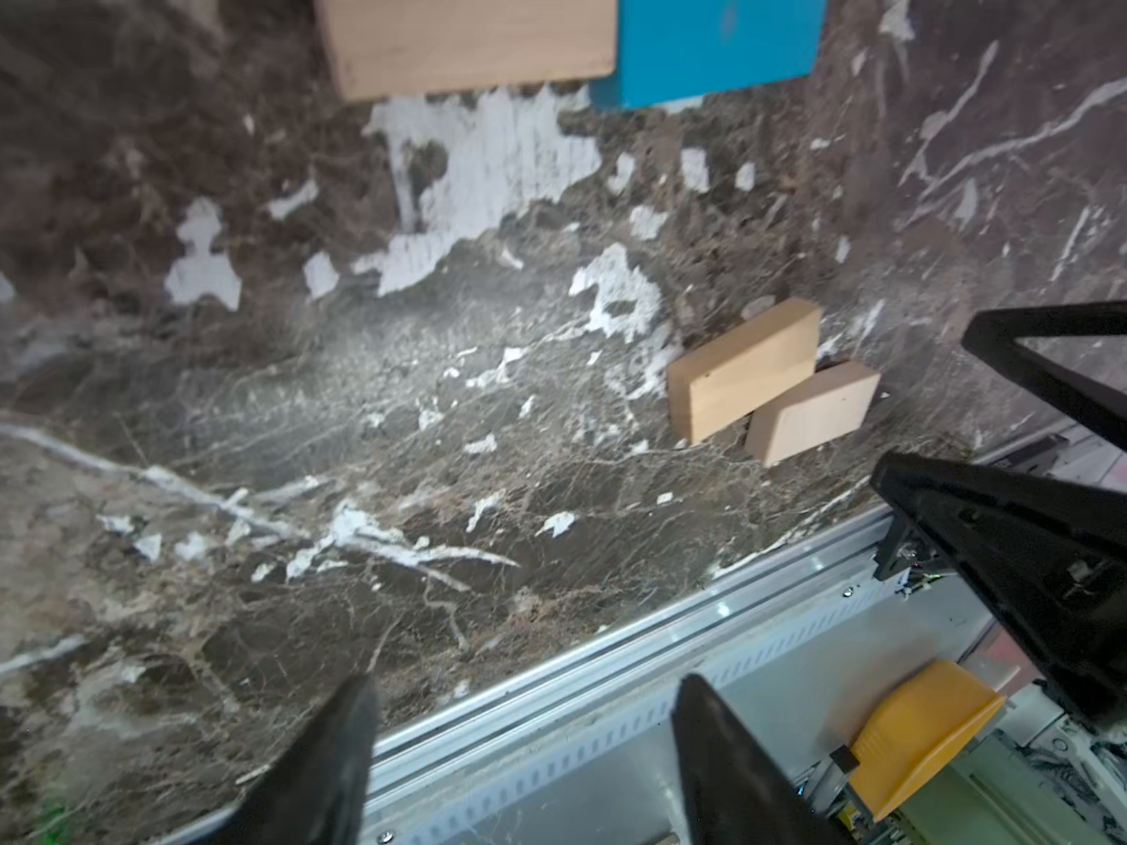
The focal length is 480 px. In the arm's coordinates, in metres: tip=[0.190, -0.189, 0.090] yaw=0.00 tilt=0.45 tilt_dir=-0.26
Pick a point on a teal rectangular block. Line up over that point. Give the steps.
Teal rectangular block: at (693, 46)
Where the gripper would land: (422, 466)
Error right in the image: about 0.071 m
Error up in the image: about 0.103 m
Image right, in the arm's axes = (cos(yaw), sin(yaw)) = (cos(0.00), sin(0.00)) = (1.000, 0.000)
Image up, in the arm's axes = (-sin(yaw), cos(yaw)) = (0.000, 1.000)
Move = error right * image right + error up * image up = 0.071 * (1.000, 0.000) + 0.103 * (0.000, 1.000) = (0.071, 0.103) m
Target = tip + move = (0.190, -0.189) + (0.071, 0.103) = (0.261, -0.086) m
Distance to move = sqrt(0.071^2 + 0.103^2) = 0.125 m
Already lined up (within 0.02 m)? 0.125 >= 0.02, so no
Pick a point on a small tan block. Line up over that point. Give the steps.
Small tan block: at (754, 362)
Where the gripper would land: (422, 466)
Error right in the image: about 0.120 m
Error up in the image: about 0.018 m
Image right, in the arm's axes = (cos(yaw), sin(yaw)) = (cos(0.00), sin(0.00)) = (1.000, 0.000)
Image up, in the arm's axes = (-sin(yaw), cos(yaw)) = (0.000, 1.000)
Move = error right * image right + error up * image up = 0.120 * (1.000, 0.000) + 0.018 * (0.000, 1.000) = (0.120, 0.018) m
Target = tip + move = (0.190, -0.189) + (0.120, 0.018) = (0.310, -0.171) m
Distance to move = sqrt(0.120^2 + 0.018^2) = 0.121 m
Already lined up (within 0.02 m)? 0.121 >= 0.02, so no
